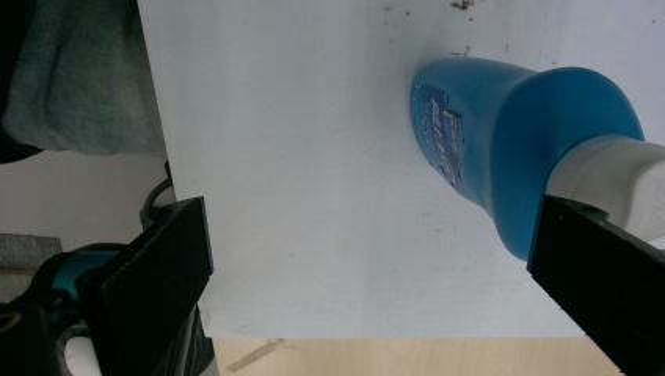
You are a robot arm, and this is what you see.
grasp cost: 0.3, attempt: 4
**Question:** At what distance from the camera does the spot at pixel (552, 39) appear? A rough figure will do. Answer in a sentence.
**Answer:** From where the picture was taken, the spot at pixel (552, 39) is about 252 mm away.

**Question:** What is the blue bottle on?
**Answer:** a white surface

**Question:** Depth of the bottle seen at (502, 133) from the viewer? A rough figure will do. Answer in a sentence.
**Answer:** The bottle seen at (502, 133) has a depth from the camera of 128 mm.

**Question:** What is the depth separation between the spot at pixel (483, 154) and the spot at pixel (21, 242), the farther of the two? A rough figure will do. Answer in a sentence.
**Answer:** The distance from the camera to the spot at pixel (21, 242) exceeds that to the spot at pixel (483, 154) by 912 mm.

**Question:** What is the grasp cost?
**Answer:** 0.3

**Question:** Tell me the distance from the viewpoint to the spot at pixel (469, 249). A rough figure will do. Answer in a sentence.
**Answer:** The z-distance from the camera to the spot at pixel (469, 249) is 315 mm.

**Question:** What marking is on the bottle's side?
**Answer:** a dark blue label with pale lettering

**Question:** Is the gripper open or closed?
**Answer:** The gripper is open.

